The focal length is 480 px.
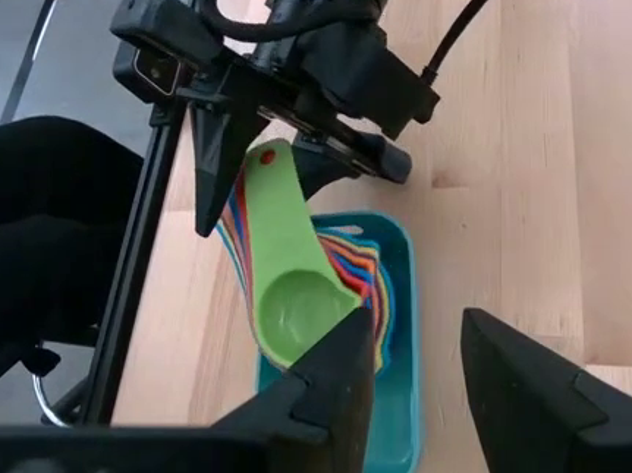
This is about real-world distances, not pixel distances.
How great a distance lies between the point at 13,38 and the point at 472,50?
7.848ft

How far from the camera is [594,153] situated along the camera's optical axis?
299 millimetres

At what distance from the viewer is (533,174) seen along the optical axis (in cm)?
31.0

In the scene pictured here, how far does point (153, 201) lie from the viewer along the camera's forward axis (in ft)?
1.449

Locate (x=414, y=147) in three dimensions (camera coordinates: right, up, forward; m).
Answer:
(0.075, 0.067, 0.354)

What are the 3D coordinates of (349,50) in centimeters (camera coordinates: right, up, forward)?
(1.7, 9.2, 23.6)

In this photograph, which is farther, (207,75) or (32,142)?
(32,142)

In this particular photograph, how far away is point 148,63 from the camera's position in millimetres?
441

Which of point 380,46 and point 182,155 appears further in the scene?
point 182,155

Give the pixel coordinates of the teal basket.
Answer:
(402, 311)

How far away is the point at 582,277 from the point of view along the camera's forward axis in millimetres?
277

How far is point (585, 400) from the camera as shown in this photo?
0.059m

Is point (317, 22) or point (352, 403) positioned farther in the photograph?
point (317, 22)

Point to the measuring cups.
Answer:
[305,298]

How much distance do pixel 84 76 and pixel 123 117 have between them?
1.093 feet

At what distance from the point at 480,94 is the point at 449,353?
193 millimetres

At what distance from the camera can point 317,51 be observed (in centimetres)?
24.4

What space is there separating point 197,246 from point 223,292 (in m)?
0.050

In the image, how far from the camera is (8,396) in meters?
1.292
